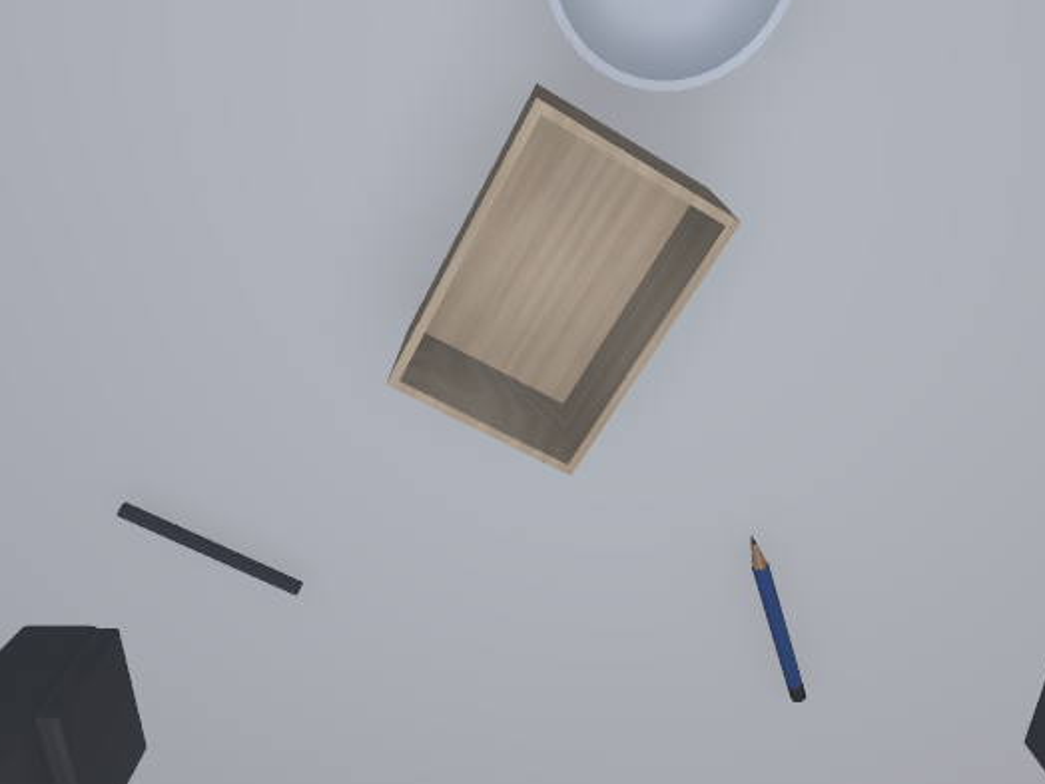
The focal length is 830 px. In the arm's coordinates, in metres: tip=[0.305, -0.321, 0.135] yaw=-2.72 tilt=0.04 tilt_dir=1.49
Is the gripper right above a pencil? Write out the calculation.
Pencil: pixel (776, 623)
Going straight down, the gripper lands at: (556, 235)
Error right in the image: about 0.104 m
Error up in the image: about -0.171 m
Image right, in the arm's axes = (cos(yaw), sin(yaw)) = (cos(-2.72), sin(-2.72)) = (-0.912, -0.409)
Image up, in the arm's axes = (-sin(yaw), cos(yaw)) = (0.409, -0.912)
Move = error right * image right + error up * image up = 0.104 * (-0.912, -0.409) + (-0.171) * (0.409, -0.912) = (-0.165, 0.113) m
Goal = tip + move = (0.305, -0.321) + (-0.165, 0.113) = (0.140, -0.208) m
Distance to move = sqrt((-0.165)^2 + 0.113^2) = 0.200 m
Lined up (within 0.02 m)? 0.200 >= 0.02, so no
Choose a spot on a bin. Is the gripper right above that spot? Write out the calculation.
Bin: pixel (559, 284)
Going straight down, the gripper lands at: (556, 235)
Error right in the image: about 0.001 m
Error up in the image: about -0.018 m
Image right, in the arm's axes = (cos(yaw), sin(yaw)) = (cos(-2.72), sin(-2.72)) = (-0.912, -0.409)
Image up, in the arm's axes = (-sin(yaw), cos(yaw)) = (0.409, -0.912)
Move = error right * image right + error up * image up = 0.001 * (-0.912, -0.409) + (-0.018) * (0.409, -0.912) = (-0.008, 0.016) m
Goal = tip + move = (0.305, -0.321) + (-0.008, 0.016) = (0.297, -0.305) m
Distance to move = sqrt((-0.008)^2 + 0.016^2) = 0.018 m
Lined up (within 0.02 m)? 0.018 < 0.02, so yes
